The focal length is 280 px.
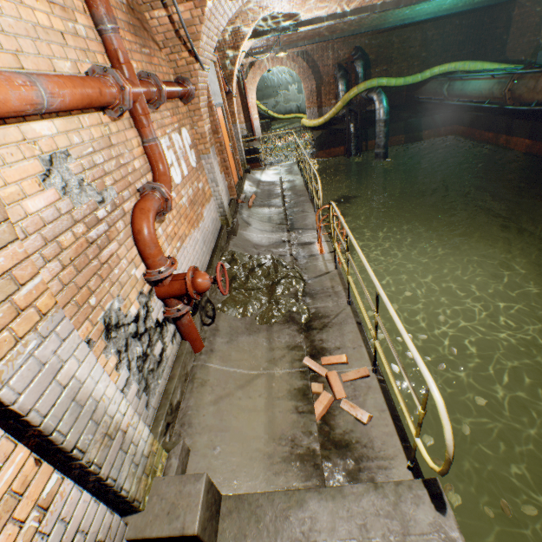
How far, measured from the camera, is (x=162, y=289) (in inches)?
114

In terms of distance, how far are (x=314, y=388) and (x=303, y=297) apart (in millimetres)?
1729

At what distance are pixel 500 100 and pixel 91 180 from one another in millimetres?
14405

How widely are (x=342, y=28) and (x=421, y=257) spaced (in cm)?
1079

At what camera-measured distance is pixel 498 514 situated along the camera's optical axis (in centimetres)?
583

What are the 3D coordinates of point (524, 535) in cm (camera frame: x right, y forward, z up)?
(507, 555, -529)

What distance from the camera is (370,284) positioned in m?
12.7

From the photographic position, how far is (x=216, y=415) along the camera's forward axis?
289cm

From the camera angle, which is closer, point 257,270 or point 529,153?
point 257,270

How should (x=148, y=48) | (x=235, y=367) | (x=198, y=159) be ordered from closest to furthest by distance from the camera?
(x=235, y=367) < (x=148, y=48) < (x=198, y=159)

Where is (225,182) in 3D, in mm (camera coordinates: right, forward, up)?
(-1193, 7238, 2309)

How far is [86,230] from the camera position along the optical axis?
2069mm

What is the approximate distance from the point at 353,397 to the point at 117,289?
2663mm

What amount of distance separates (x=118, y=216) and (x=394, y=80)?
16897mm

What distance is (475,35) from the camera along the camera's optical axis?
15.8 meters

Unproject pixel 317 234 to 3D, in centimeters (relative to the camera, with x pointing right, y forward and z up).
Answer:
(102, 598, 79)

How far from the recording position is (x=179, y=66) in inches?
172

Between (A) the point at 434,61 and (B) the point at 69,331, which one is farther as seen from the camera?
(A) the point at 434,61

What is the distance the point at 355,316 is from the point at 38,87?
402cm

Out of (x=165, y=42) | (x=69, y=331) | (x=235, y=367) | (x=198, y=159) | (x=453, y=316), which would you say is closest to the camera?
(x=69, y=331)

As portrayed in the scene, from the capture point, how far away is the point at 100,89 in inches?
84.9

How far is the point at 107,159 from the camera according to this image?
2.44 metres
